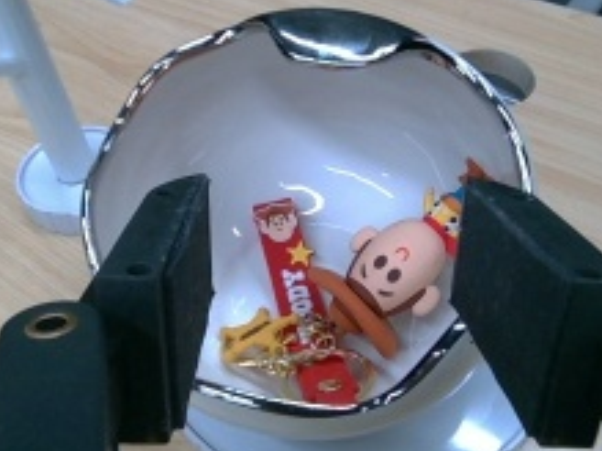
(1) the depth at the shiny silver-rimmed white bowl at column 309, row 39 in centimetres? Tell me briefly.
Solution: Roughly 16.9 centimetres from the viewpoint.
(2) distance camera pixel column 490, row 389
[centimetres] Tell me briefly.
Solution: Around 21.3 centimetres.
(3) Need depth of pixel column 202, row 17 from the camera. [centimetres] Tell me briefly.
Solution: Approximately 38.1 centimetres.
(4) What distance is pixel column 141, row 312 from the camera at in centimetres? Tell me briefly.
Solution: 7.4 centimetres from the camera.
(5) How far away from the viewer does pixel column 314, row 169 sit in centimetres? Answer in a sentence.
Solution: The camera is 23.5 centimetres from pixel column 314, row 169.
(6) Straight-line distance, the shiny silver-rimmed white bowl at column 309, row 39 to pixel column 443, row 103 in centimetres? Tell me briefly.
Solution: Somewhere around 4.8 centimetres.
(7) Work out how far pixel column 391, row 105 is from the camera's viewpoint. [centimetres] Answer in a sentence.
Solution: Its depth is about 20.4 centimetres.
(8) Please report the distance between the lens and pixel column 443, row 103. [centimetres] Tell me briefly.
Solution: Looks like 18.7 centimetres.
